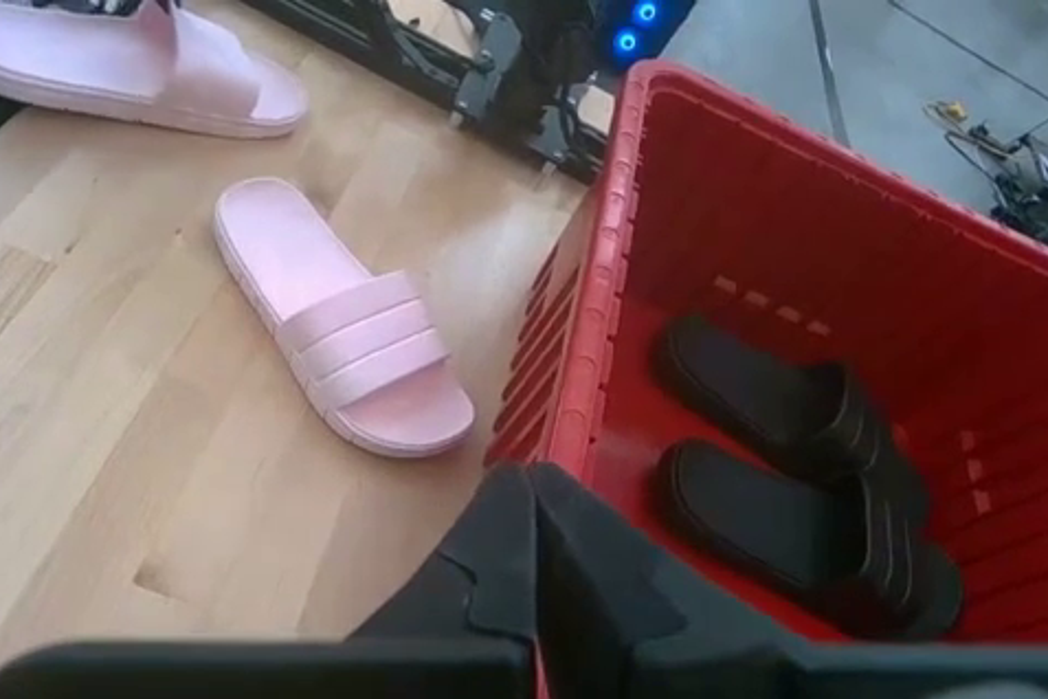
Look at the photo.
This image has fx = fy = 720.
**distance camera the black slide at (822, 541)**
I'd say 54.1 centimeters.

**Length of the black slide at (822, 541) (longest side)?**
It's about 25.3 centimeters long.

